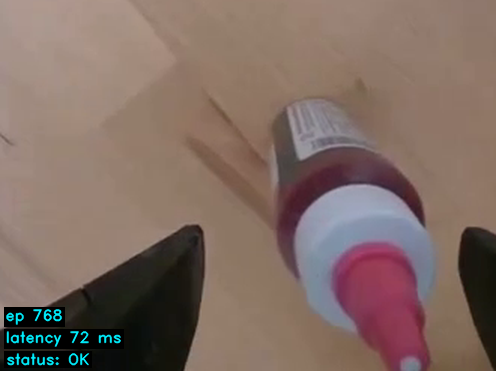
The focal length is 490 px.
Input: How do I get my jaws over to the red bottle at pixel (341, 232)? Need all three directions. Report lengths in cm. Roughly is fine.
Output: For the jaws to reach the red bottle at pixel (341, 232), they need to travel 0 centimetres left, 2 centimetres up and 2 centimetres back.
